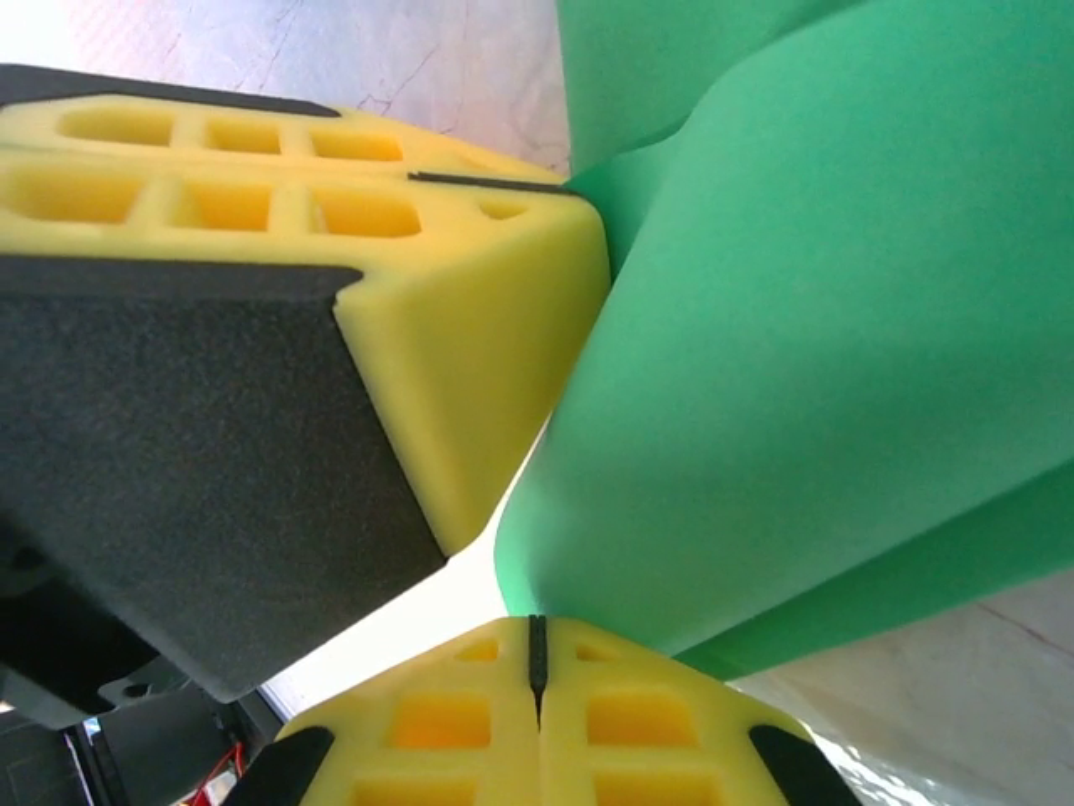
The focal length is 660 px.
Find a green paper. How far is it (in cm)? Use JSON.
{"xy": [826, 370], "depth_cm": 5.3}
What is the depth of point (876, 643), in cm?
7.2
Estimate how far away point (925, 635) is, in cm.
6.8
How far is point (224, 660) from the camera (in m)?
0.071
